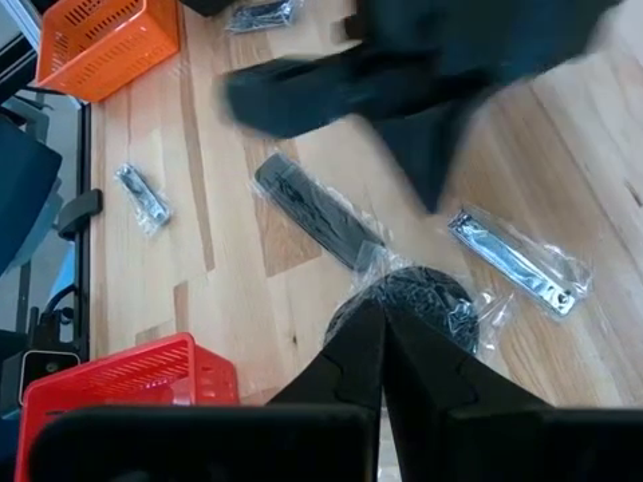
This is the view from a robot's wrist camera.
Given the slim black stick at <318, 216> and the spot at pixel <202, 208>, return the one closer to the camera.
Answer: the slim black stick at <318, 216>
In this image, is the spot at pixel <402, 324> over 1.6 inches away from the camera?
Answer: yep
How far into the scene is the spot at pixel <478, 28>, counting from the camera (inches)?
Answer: approximately 5.5 inches
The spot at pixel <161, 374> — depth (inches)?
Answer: approximately 12.0 inches
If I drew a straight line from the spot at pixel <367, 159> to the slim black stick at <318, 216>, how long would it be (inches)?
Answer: approximately 2.1 inches
